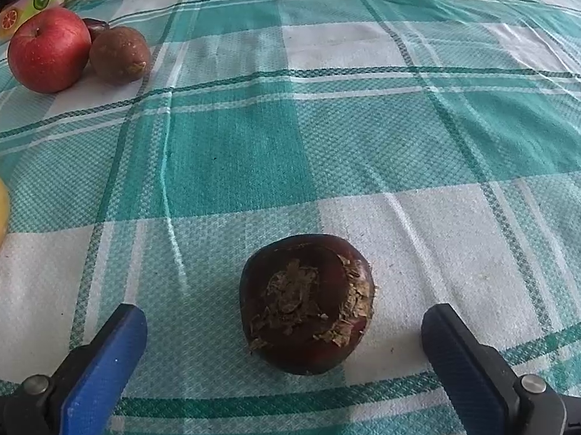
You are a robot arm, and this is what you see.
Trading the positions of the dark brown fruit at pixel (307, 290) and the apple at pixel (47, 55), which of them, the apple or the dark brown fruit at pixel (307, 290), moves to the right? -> the apple
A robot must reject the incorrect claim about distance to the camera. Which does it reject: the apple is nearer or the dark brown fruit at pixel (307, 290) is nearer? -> the apple is nearer
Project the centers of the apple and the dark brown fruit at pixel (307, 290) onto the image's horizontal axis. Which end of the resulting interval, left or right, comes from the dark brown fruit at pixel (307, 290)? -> right
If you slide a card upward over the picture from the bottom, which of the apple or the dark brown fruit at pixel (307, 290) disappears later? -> the apple
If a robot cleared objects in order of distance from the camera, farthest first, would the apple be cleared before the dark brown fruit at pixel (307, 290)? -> yes
